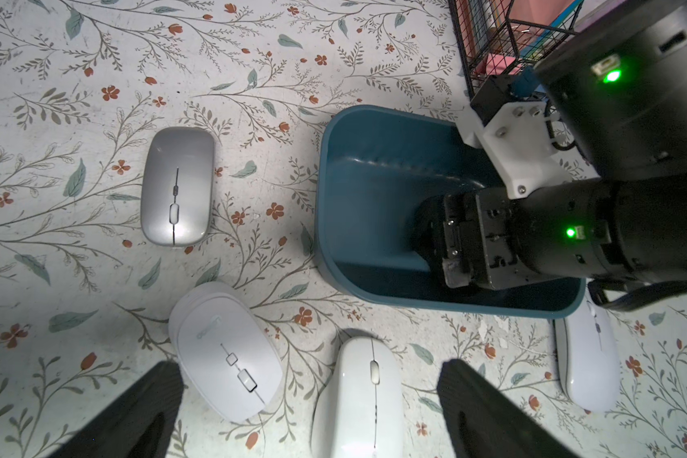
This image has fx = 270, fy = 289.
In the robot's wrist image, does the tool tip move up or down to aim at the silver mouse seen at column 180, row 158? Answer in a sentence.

In the wrist camera frame, the gripper points at the silver mouse seen at column 180, row 158 by going up.

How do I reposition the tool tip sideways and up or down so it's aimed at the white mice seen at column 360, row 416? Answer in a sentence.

In its own frame, the gripper should go toward the white mice seen at column 360, row 416 by 3.9 centimetres to the right and 12.2 centimetres down.

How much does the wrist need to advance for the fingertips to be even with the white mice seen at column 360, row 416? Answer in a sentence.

Only counting the approach direction, the white mice seen at column 360, row 416 is forward of the fingertip plane by 5.4 centimetres.

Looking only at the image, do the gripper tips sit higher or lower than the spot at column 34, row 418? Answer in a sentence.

The gripper tips are higher in the image.

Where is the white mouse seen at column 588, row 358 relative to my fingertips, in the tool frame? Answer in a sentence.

In the gripper's own frame, the offset from the fingertips to the white mouse seen at column 588, row 358 is 26.9 centimetres to the right, 14.2 centimetres down and 11.4 centimetres forward.

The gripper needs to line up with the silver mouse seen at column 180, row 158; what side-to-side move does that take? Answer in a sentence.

The side offset from the fingertips to the silver mouse seen at column 180, row 158 works out to 10.9 centimetres to the left.

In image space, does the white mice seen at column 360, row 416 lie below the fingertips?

Yes.

